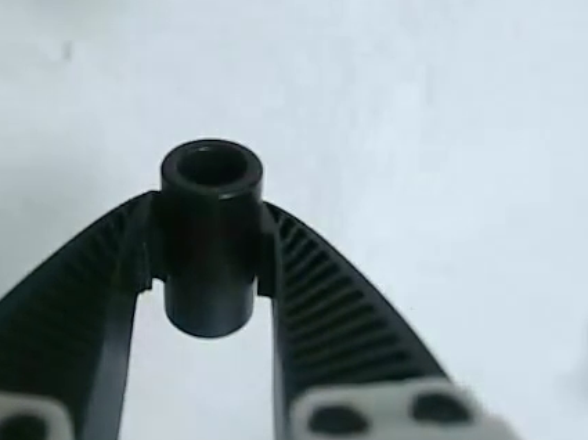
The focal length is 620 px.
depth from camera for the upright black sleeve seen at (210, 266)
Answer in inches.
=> 5.1
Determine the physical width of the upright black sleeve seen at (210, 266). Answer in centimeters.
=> 2.2
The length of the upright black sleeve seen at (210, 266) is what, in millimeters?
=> 44
